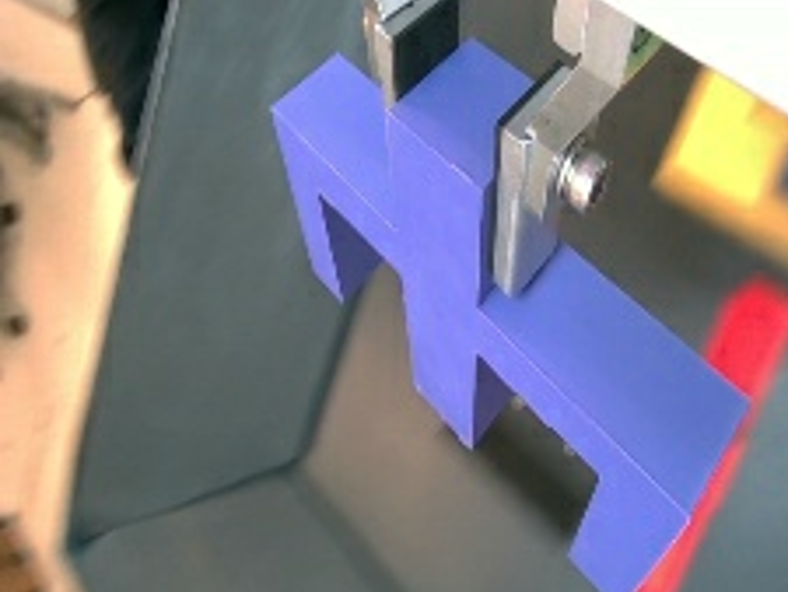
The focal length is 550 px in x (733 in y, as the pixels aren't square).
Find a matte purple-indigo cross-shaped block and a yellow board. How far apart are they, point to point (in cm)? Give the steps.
Matte purple-indigo cross-shaped block: at (408, 187), depth ≈ 14.4 cm
Yellow board: at (730, 152), depth ≈ 33.0 cm
Gap across the image ≈ 19.2 cm
Depth gap = 33.0 − 14.4 = 18.6 cm
Total distance = √(gap across the image² + depth gap²) = √(19.2² + 18.6²) = 26.7 cm
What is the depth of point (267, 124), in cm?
48.7
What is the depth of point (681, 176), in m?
0.344
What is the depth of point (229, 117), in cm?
47.9
